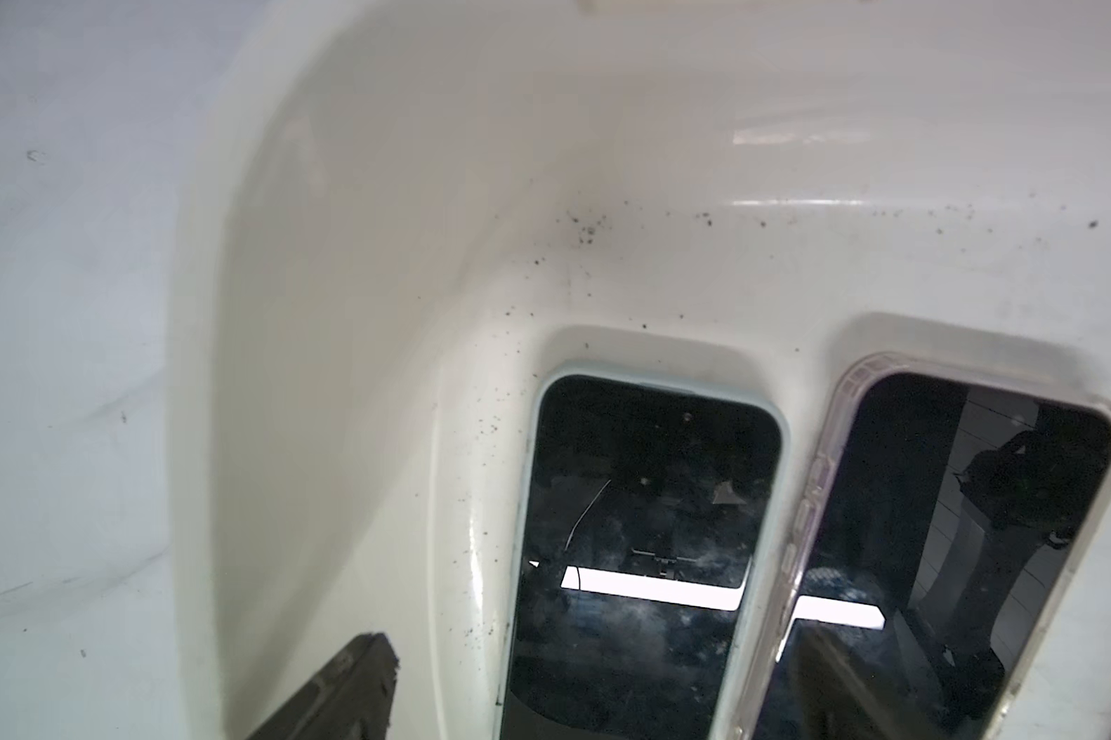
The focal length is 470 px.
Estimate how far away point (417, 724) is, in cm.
17.5
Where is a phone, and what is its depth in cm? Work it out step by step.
Location: (656, 455)
Edge pixels: (514, 572), (738, 611)
Size in pixels = sqrt((738 - 514)**2 + (611 - 572)**2) = 227 px
Physical size ~ 7.3 cm
Depth = focal length * physical size / size in pixels = 470 * 7.3 / 227 = 15.1 cm
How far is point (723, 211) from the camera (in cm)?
12.8
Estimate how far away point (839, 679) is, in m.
0.076
